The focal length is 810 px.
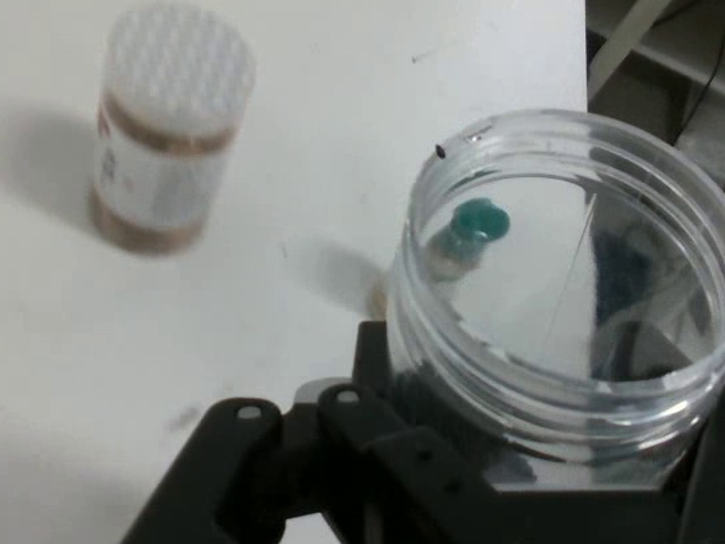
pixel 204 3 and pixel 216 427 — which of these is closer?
pixel 216 427

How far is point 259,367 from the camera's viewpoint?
433 millimetres

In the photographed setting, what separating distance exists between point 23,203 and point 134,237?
62mm

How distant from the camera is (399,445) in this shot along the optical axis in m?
0.120

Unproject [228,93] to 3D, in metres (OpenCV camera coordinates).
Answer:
(-0.059, -0.079, 0.360)

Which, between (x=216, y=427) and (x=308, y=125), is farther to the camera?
(x=308, y=125)

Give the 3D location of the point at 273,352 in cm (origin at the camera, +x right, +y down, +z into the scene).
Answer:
(-4.8, 4.4, 44.0)

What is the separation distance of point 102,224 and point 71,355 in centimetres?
7.1

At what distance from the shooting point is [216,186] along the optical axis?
41.6 cm

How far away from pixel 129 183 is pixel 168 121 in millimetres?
51

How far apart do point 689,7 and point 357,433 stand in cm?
126.8

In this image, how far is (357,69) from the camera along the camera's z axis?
571 millimetres

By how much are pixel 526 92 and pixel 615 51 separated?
0.694 m

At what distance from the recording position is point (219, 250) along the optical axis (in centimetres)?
45.9

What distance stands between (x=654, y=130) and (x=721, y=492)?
1.555 metres

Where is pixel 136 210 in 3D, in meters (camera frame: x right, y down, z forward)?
(-0.112, -0.031, 0.405)

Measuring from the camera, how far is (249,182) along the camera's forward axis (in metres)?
0.490

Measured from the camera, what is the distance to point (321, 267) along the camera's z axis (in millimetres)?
478

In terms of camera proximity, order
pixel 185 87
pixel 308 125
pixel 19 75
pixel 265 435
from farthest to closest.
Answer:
pixel 308 125 → pixel 19 75 → pixel 185 87 → pixel 265 435

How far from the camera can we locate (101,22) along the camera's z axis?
0.508 meters

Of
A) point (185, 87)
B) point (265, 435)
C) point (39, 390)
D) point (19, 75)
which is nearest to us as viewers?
point (265, 435)

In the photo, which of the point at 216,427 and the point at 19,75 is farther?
the point at 19,75

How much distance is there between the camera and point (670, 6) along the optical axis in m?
1.211
